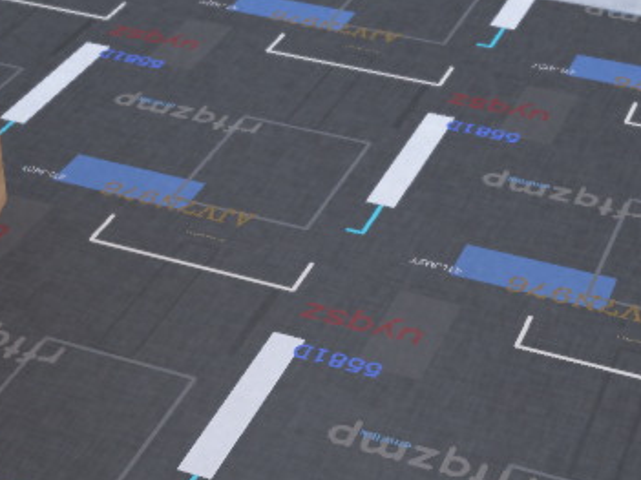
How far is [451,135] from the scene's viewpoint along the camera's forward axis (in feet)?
2.552

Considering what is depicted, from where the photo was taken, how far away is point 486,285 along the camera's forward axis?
0.675 m

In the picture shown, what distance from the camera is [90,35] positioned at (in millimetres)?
862

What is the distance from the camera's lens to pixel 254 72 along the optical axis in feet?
2.722

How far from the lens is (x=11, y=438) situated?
59.2cm
